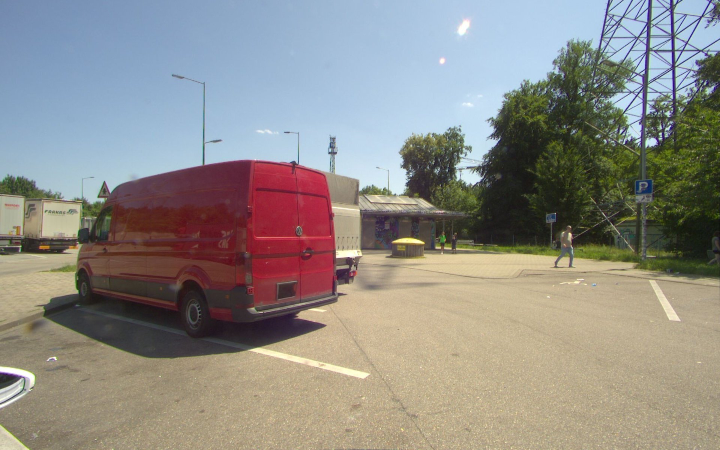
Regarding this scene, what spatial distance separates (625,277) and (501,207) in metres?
39.2

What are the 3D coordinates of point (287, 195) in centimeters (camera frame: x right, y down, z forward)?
(-107, -51, 541)

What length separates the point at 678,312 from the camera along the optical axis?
23.7 feet

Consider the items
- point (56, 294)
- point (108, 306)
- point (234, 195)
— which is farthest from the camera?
point (56, 294)

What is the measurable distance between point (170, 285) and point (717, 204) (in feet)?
62.2

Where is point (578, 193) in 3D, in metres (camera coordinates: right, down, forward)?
(18.29, -3.10, 30.87)

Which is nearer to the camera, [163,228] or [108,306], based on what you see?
[163,228]

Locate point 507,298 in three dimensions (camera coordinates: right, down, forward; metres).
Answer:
(3.55, 1.54, 8.88)

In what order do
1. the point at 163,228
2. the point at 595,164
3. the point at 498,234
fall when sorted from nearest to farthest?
the point at 163,228 → the point at 595,164 → the point at 498,234

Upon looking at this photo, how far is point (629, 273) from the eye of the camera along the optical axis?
1397 centimetres

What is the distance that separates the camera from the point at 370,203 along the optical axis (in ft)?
99.4

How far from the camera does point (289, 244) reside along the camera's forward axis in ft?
17.5

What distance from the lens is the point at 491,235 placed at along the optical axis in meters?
57.1

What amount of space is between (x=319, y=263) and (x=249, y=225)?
140 centimetres

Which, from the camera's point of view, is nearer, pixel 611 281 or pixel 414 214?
pixel 611 281

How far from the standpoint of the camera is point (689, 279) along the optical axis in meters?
12.1

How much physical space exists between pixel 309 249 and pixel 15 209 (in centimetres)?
2997

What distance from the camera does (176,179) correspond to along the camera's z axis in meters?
6.03

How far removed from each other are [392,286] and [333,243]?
16.4ft

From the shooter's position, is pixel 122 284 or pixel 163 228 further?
pixel 122 284

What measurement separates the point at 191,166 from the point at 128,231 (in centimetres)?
231

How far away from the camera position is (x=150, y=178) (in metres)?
6.64

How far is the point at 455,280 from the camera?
12385mm
